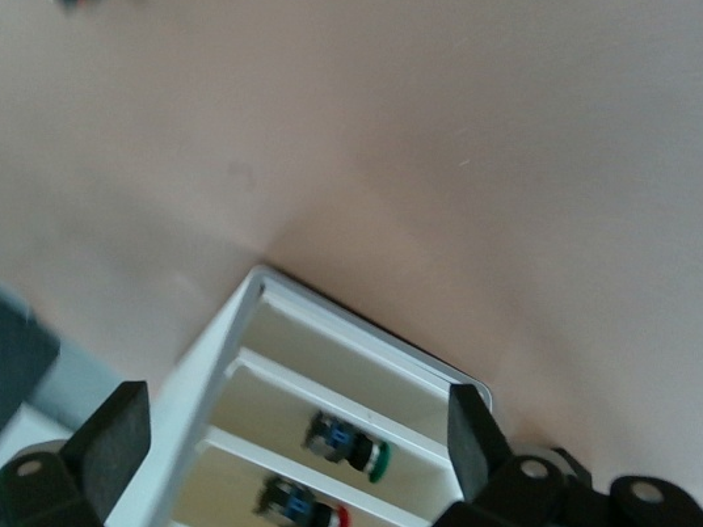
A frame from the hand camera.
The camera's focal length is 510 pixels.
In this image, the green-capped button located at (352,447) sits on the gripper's right.
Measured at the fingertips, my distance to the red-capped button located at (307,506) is 31.9cm.
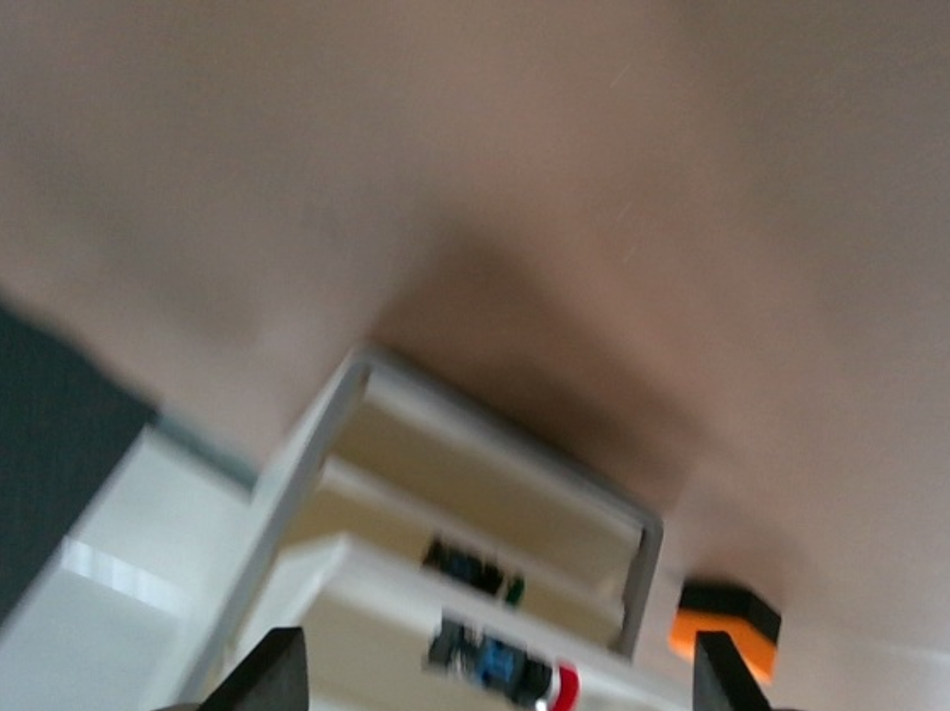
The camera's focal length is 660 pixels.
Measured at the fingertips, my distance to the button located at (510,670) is 18.3cm.
